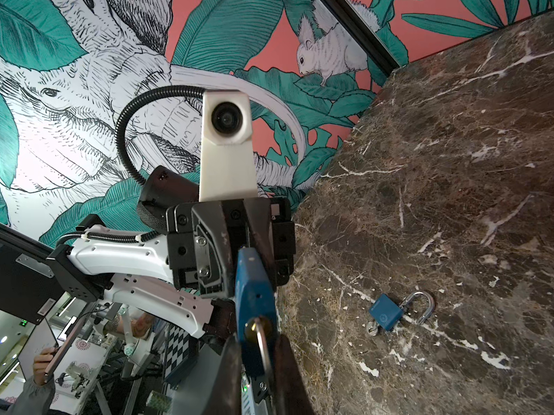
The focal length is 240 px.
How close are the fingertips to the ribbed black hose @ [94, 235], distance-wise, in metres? 0.37 metres
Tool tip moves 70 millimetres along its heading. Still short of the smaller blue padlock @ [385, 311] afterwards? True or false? true
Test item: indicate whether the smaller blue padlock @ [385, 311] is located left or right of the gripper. right
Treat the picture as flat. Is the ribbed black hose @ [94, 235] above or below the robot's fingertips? above
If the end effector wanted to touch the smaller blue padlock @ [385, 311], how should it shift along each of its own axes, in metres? right 0.19 metres, down 0.17 metres, forward 0.17 metres
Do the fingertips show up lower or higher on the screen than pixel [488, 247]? lower
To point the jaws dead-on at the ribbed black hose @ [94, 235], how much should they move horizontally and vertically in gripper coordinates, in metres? left 0.25 metres, down 0.11 metres
